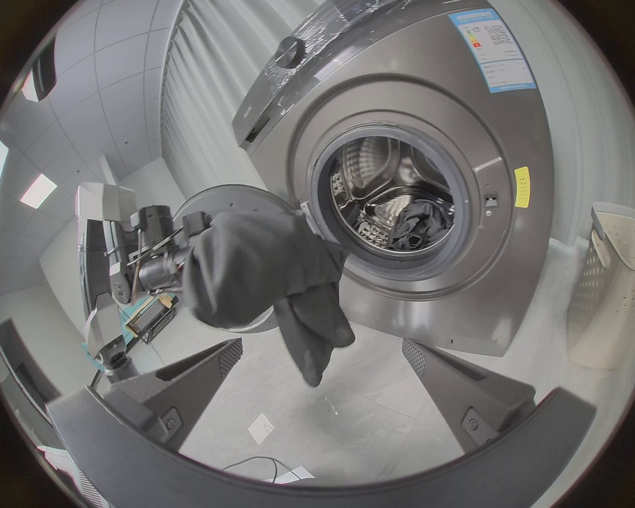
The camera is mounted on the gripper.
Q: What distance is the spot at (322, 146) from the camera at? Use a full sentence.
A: The camera sees the spot at (322, 146) at a depth of 29.5 centimetres.
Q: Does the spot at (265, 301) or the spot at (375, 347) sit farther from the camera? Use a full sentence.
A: Of the pair the spot at (265, 301) and the spot at (375, 347), the one farther out is the spot at (375, 347).
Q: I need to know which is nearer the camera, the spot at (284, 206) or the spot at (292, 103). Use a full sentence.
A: Comparing the spot at (284, 206) and the spot at (292, 103), the smaller distance from the camera belongs to the spot at (292, 103).
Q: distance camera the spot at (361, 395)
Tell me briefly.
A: The depth at the spot at (361, 395) is 43.4 centimetres.
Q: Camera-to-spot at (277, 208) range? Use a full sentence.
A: The spot at (277, 208) has a depth from the camera of 40.0 centimetres.
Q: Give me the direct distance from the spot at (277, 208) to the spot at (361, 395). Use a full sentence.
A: The real-world distance between the spot at (277, 208) and the spot at (361, 395) is approximately 59.8 centimetres.
